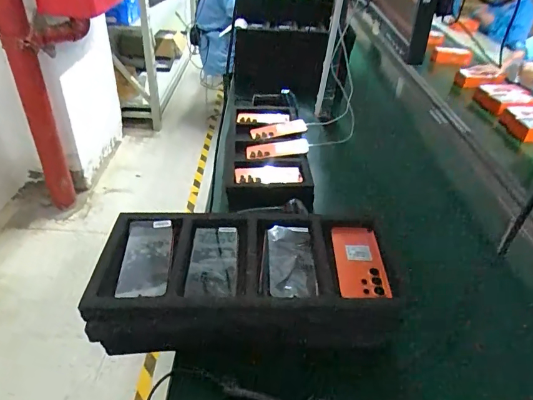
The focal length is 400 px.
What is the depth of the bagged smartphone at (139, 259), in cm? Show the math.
Edges: (152, 220), (139, 296)
True size parallel to the image plane: about 12.8 cm
Size in the image = sqrt((152 - 139)^2 + (296 - 220)^2) = 77 px
Depth = focal length * true size / size in the image = 400 * 12.8 / 77 = 66.5 cm
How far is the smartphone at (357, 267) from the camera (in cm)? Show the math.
Edges: (354, 227), (367, 298)
True size parallel to the image plane: about 12.1 cm
Size in the image = sqrt((367 - 354)^2 + (298 - 227)^2) = 72 px
Depth = focal length * true size / size in the image = 400 * 12.1 / 72 = 67.2 cm
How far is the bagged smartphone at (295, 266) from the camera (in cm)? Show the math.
Edges: (290, 226), (294, 298)
True size parallel to the image plane: about 11.9 cm
Size in the image = sqrt((294 - 290)^2 + (298 - 226)^2) = 72 px
Depth = focal length * true size / size in the image = 400 * 11.9 / 72 = 66.1 cm
